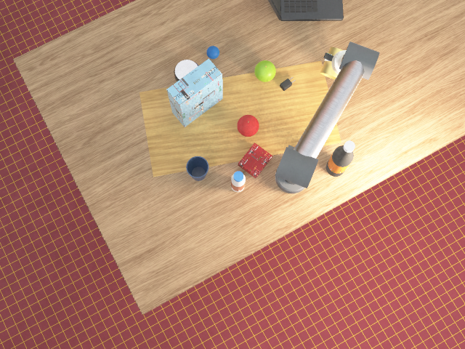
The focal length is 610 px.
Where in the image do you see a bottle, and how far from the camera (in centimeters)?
(341, 159), 176.6 centimeters

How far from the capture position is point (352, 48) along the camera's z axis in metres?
1.651

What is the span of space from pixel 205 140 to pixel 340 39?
0.573 m

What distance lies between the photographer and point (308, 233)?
2.586 meters

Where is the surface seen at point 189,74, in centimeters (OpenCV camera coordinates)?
(-12.7, -29.3, 178.7)

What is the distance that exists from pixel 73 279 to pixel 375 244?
50.23 inches

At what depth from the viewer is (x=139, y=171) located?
1.914 meters

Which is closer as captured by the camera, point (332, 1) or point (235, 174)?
point (235, 174)

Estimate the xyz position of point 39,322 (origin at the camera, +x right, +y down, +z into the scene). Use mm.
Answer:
(-787, 603, 2482)

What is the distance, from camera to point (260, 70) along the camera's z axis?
194.1cm

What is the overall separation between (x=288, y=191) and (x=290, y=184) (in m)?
0.023

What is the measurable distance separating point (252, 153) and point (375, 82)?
0.481 metres

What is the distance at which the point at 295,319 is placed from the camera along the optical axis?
98.23 inches

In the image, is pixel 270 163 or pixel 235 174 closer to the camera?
pixel 235 174

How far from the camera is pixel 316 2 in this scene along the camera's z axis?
6.750ft

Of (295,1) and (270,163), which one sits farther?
(295,1)

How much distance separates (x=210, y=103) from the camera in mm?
1932

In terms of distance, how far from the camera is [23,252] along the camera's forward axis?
255.2cm
